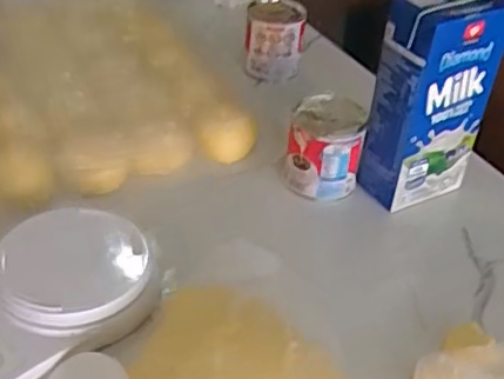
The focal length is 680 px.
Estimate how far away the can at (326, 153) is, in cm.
68.4
